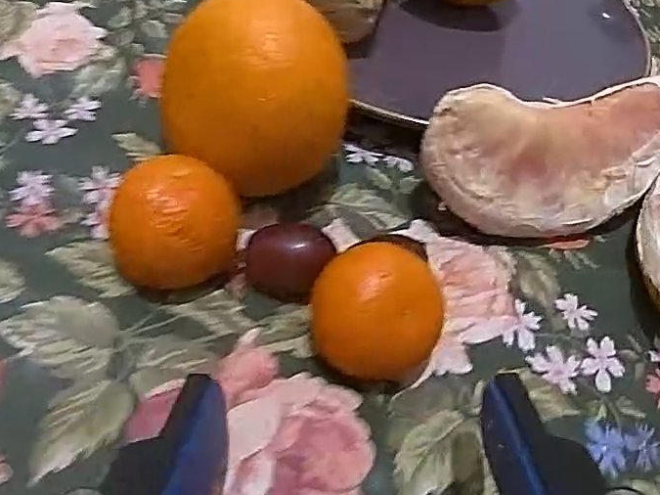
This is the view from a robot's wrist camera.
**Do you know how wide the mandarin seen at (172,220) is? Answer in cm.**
3.5

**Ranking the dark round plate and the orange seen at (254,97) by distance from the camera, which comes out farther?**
dark round plate

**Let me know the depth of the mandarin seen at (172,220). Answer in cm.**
14.7

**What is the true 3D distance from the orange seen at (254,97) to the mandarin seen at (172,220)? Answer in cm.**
3.9

